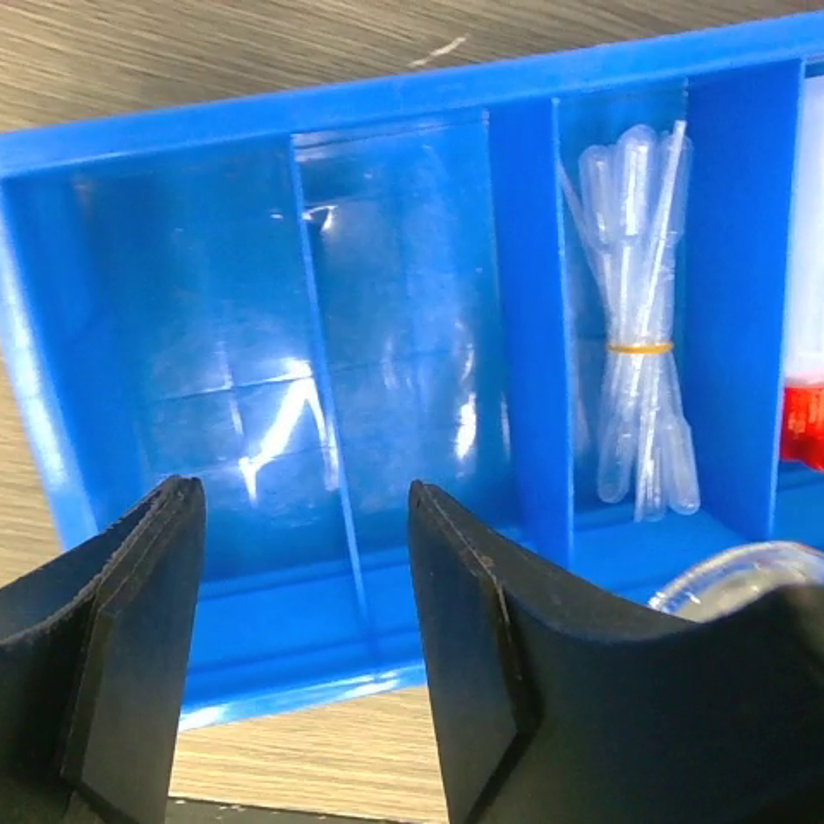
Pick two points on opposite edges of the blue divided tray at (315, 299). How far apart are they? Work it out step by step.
True size ≈ 25.9 cm
Edge pixels: (32, 440), (782, 328)
Size in pixels = sqrt((782 - 32)^2 + (440 - 328)^2) = 758 px
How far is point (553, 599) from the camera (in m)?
0.08
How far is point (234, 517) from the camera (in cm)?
30.4
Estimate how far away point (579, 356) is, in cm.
29.4
